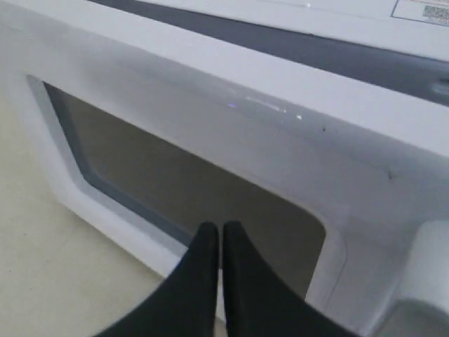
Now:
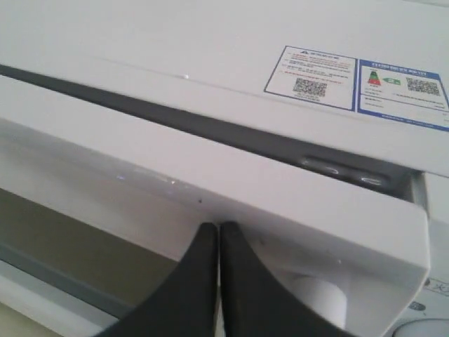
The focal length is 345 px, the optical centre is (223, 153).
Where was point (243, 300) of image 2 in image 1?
on the gripper
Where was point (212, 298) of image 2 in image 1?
on the gripper
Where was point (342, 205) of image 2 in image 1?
out of view
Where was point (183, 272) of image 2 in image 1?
on the gripper
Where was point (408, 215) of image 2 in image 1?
out of view
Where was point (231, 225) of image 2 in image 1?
on the gripper
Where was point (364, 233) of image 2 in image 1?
out of view
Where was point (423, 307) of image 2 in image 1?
out of view
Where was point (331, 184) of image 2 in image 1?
out of view
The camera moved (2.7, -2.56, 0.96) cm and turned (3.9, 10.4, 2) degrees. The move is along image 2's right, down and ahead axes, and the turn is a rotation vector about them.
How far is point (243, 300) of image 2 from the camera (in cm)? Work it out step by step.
Match in image 1: it moves with the camera, so can't triangulate
Estimated depth ≈ 7.2 cm
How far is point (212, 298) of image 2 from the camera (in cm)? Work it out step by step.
Match in image 1: it moves with the camera, so can't triangulate
Estimated depth ≈ 7.5 cm
